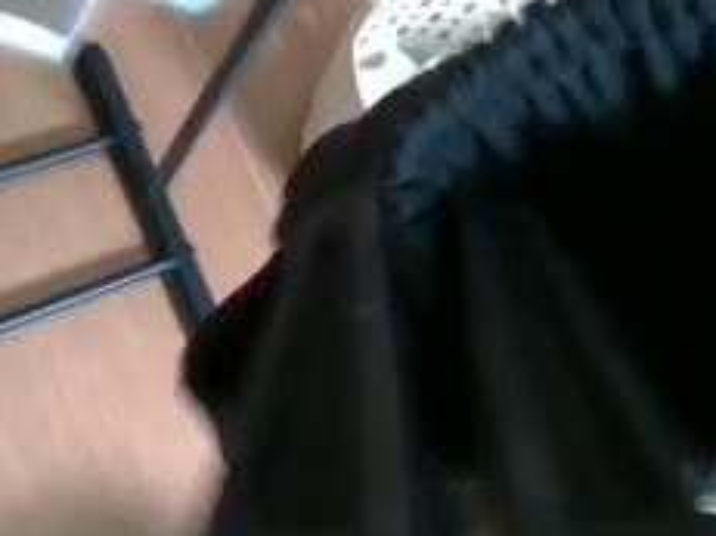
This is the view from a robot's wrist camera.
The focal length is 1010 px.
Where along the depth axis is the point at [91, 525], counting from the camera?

About 112.6 cm.

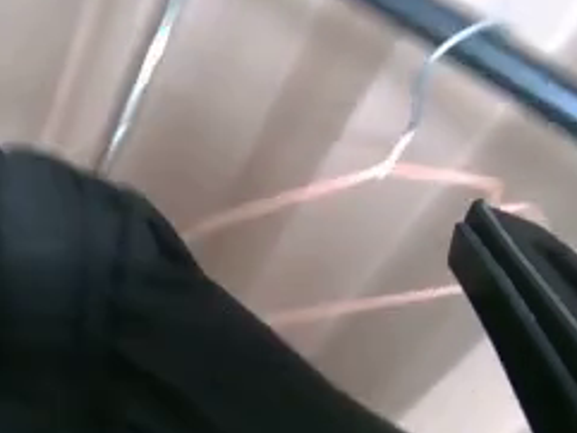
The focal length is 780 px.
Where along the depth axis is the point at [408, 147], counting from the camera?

About 70.6 cm.

